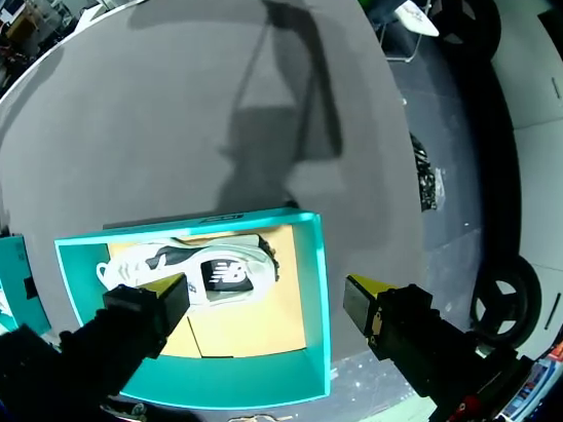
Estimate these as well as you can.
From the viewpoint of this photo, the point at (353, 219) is 37.9 cm away.
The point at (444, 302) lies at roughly 136.6 cm from the camera.
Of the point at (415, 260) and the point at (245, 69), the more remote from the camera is the point at (415, 260).
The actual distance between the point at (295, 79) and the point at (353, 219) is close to 28.0 cm.
